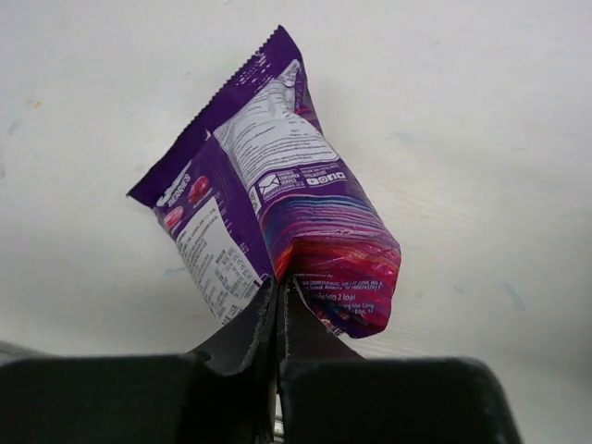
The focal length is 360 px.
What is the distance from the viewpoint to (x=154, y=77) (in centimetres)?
26.7

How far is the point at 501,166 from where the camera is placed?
28.0cm

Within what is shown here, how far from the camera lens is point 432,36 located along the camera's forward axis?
0.281 m

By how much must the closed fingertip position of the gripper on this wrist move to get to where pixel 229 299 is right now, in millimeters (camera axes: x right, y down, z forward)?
(-24, 9, 14)

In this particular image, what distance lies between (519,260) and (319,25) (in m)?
0.238

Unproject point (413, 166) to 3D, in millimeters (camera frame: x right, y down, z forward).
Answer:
(86, -44, 275)

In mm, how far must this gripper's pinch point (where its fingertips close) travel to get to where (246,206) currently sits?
39

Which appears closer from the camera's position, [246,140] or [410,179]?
[246,140]

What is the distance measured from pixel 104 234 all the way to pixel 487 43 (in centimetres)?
32.8

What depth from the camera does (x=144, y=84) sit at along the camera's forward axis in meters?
0.266

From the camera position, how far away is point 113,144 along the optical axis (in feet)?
0.861

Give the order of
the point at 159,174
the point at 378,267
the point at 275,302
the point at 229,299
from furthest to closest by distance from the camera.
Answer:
the point at 159,174, the point at 229,299, the point at 378,267, the point at 275,302

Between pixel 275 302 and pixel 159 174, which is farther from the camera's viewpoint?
pixel 159 174

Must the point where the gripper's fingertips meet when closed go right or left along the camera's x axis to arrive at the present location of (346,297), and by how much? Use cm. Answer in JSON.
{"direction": "right", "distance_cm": 2.6}

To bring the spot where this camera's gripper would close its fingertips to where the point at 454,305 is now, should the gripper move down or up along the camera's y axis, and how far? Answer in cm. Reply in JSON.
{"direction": "down", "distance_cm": 3.7}

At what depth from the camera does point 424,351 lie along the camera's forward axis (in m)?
0.269

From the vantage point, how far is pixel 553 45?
0.287m

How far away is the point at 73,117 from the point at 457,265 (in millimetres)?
306

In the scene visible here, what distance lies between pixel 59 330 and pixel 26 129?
0.148 metres

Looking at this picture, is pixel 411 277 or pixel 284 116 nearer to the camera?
pixel 284 116

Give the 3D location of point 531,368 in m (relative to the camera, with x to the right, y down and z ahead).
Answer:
(0.176, 0.110, 0.273)

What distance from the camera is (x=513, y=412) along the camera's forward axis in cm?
27.1

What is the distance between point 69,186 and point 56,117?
0.052 m

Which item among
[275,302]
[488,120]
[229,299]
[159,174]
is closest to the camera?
[275,302]

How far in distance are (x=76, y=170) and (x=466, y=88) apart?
302mm

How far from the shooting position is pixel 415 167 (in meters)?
0.275

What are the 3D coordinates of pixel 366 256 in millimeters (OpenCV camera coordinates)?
(25, 12, 141)
